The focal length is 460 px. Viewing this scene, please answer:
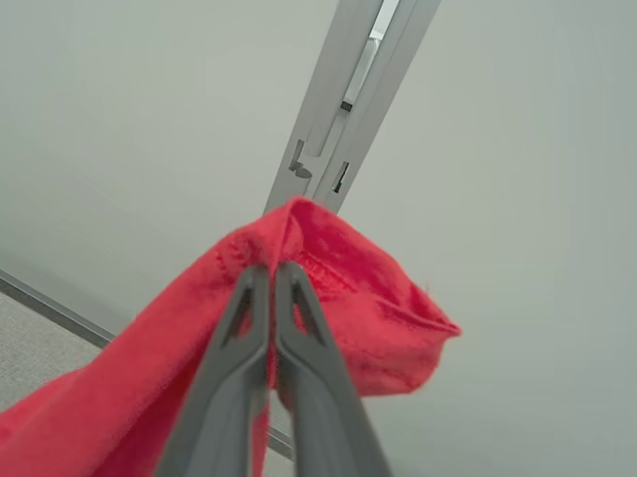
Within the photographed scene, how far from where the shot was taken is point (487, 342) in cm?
53.5

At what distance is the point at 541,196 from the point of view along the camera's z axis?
0.461 m

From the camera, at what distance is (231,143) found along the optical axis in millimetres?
502

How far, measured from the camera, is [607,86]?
416mm

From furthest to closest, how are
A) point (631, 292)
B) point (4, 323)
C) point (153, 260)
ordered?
point (153, 260)
point (631, 292)
point (4, 323)

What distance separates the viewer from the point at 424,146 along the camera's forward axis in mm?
464

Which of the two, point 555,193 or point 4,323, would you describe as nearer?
point 4,323

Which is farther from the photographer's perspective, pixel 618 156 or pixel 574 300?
pixel 574 300

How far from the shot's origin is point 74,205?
1.916ft

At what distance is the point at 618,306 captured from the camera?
48.8 centimetres

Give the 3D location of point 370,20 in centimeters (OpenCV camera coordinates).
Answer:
(4.7, -20.0, 43.0)

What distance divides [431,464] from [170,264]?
433mm

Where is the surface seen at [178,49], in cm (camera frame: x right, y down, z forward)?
(-14.7, -20.0, 47.0)

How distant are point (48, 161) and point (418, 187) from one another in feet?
1.520

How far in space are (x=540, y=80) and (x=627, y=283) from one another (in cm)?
21.5

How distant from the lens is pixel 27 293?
66.9cm

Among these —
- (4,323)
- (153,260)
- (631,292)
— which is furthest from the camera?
(153,260)

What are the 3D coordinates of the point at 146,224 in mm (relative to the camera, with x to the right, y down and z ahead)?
(-221, -17, 571)

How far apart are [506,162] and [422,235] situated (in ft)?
0.344

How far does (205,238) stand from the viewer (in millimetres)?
561

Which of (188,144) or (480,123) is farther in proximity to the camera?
(188,144)

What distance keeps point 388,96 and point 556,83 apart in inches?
5.53

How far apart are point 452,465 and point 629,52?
0.501m
